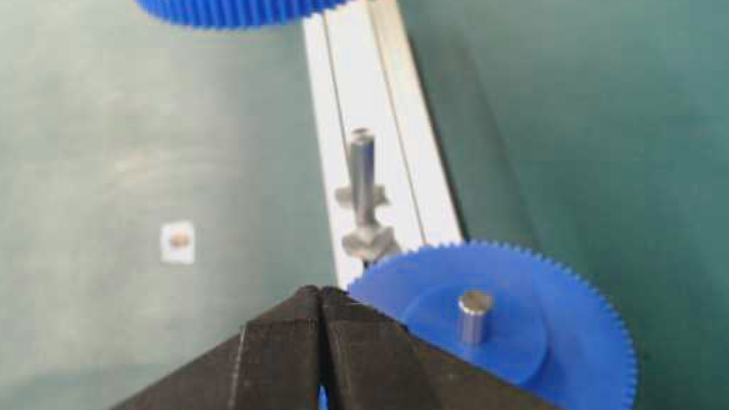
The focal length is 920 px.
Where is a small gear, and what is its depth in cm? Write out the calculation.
Position in the image: (557, 343)
Opposite edges: (411, 253), (635, 386)
Apparent span = √((635 - 411)² + (386 - 253)²) = 261 px
Physical span ≈ 10.5 cm
Depth = focal length × physical span / apparent span = 920 × 10.5 / 261 = 37.0 cm
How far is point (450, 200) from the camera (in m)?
0.458
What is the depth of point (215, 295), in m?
0.452
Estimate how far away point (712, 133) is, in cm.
50.5
